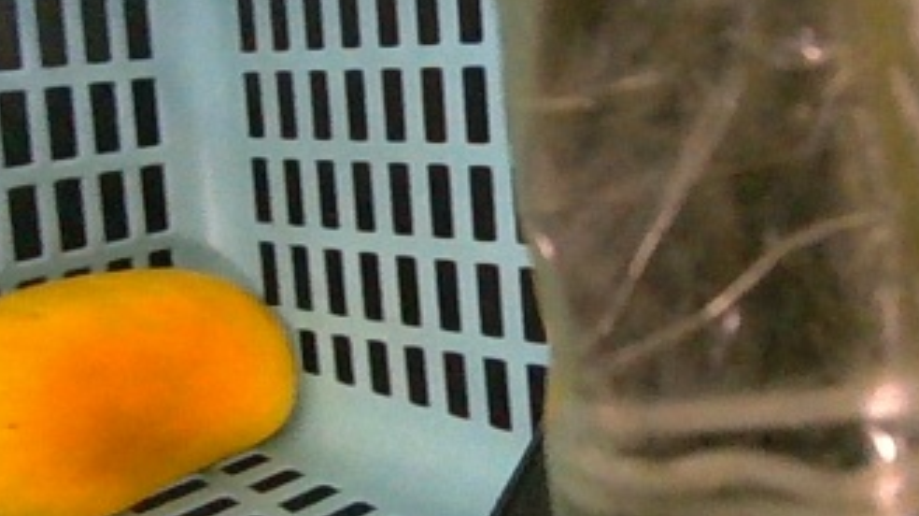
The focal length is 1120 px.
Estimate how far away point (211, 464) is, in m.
0.314
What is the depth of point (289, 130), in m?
0.338
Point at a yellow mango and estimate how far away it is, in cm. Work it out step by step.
Location: (79, 399)
Edges: (37, 281), (124, 512)
Size in the image = sqrt((124 - 37)^2 + (512 - 281)^2) = 247 px
Physical size ≈ 6.4 cm
Depth = focal length * physical size / size in the image = 1120 * 6.4 / 247 = 29.0 cm
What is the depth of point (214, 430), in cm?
30.7
